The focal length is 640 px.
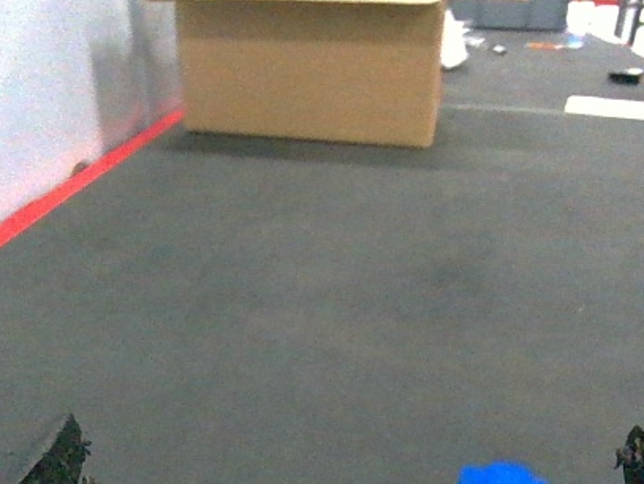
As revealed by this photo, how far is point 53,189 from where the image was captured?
0.95 m

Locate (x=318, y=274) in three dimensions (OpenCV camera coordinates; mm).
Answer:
(-4, 37, 709)

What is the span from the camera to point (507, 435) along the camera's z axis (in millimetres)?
469

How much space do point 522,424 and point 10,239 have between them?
63.4cm

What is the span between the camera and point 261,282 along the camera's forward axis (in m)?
0.69

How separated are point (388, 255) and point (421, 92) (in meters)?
0.46

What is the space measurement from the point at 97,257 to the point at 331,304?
0.29m

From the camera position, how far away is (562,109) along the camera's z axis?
149.2cm

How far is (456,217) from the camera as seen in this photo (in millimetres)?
874

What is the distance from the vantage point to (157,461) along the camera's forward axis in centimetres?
43.6

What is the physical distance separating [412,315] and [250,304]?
0.16m

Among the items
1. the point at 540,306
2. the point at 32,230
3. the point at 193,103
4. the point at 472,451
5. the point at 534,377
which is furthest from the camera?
the point at 193,103

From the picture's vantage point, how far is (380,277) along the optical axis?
2.321ft

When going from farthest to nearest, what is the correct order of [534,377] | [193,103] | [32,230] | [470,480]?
[193,103], [32,230], [534,377], [470,480]

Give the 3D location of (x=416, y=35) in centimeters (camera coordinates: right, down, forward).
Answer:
(15.5, -33.7, 109.2)

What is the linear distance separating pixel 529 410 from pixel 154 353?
32.0cm

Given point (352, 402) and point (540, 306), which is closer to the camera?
point (352, 402)

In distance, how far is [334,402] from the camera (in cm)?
50.1

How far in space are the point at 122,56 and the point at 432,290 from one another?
2.567ft

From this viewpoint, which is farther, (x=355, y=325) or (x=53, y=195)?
(x=53, y=195)

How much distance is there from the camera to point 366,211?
88.7cm

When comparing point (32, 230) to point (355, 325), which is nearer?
point (355, 325)

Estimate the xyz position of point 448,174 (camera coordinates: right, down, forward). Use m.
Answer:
(0.201, -0.105, 1.041)
